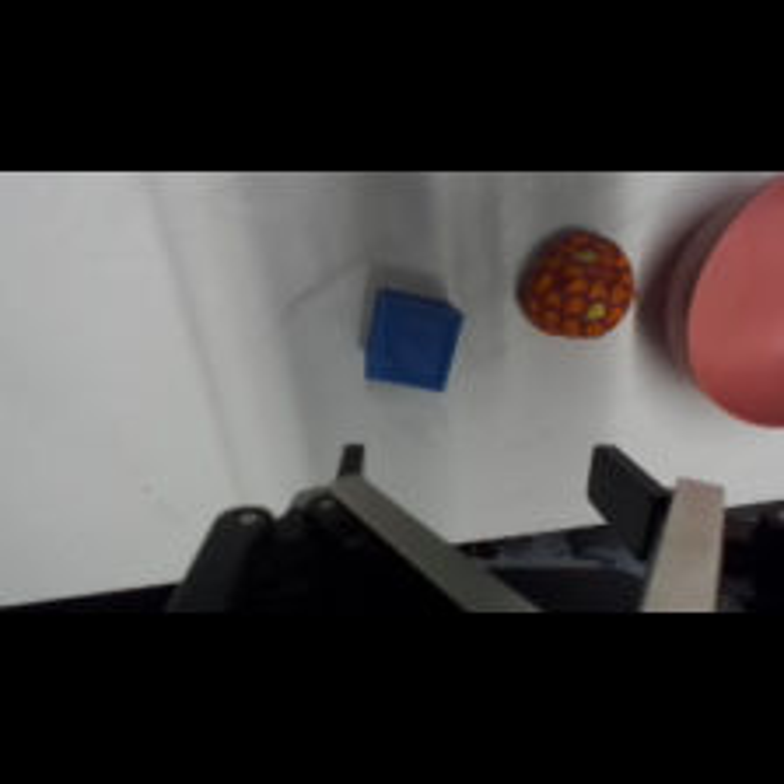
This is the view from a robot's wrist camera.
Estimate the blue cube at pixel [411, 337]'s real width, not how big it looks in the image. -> 5.4 cm
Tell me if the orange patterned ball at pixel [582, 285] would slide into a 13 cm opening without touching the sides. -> yes
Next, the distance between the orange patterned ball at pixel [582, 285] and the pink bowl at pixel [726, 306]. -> 14.7 cm
